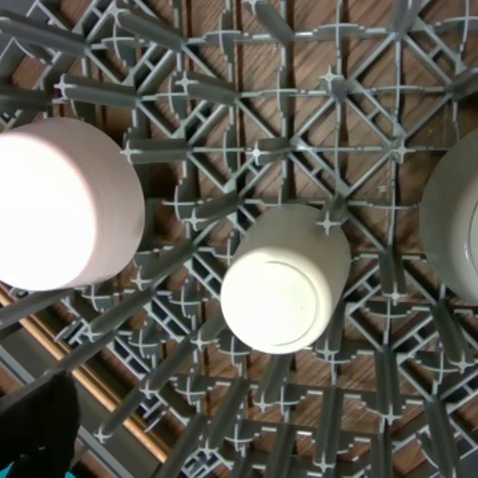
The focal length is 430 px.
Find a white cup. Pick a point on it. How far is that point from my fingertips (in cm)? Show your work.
Where the fingertips would meet: pixel (281, 395), depth ≈ 9.5 cm
White cup: pixel (48, 187), depth ≈ 25.3 cm
Ahead = object depth - fingertip depth = 25.3 - 9.5 = 15.8 cm
Right of the fingertips ≈ -13.7 cm
Down from the fingertips ≈ -6.4 cm
Total distance = sqrt(ahead^2 + right^2 + down^2) = sqrt(15.8^2 + (-13.7)^2 + (-6.4)^2) = 21.9 cm
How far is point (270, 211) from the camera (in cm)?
29.0
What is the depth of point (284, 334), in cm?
21.8
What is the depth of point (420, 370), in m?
0.322
